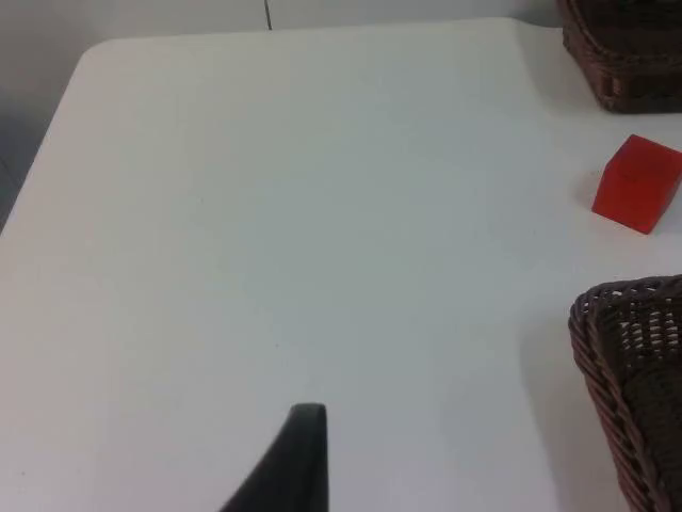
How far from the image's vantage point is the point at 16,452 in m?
0.433

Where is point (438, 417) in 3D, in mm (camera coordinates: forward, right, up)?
(432, 62, -99)

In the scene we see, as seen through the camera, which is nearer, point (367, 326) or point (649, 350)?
point (649, 350)

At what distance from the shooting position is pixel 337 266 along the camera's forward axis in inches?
20.56

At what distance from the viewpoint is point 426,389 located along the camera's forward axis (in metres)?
0.446

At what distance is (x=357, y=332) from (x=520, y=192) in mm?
200

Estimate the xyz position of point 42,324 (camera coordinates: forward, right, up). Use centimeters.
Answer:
(50.1, -23.0, -4.3)

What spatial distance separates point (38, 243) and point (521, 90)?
0.473 m

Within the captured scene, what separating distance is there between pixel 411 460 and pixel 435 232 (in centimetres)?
19.9

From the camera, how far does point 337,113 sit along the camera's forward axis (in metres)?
0.651

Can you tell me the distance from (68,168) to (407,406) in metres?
0.398

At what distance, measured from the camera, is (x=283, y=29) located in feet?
2.469

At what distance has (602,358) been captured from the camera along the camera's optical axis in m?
0.381

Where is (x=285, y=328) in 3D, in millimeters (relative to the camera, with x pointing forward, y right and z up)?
(486, -45, -45)

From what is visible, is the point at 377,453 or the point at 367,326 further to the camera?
the point at 367,326

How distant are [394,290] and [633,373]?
0.572ft

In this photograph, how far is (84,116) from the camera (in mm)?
669

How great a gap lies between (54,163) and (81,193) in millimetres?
56

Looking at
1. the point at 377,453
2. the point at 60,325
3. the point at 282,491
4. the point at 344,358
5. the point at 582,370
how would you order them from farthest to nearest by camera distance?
the point at 60,325, the point at 344,358, the point at 377,453, the point at 582,370, the point at 282,491

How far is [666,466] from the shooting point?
1.290 feet

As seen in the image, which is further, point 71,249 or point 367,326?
point 71,249

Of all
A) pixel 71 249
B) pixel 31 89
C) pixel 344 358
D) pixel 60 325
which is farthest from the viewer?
pixel 31 89

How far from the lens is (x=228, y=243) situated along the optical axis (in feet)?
1.785
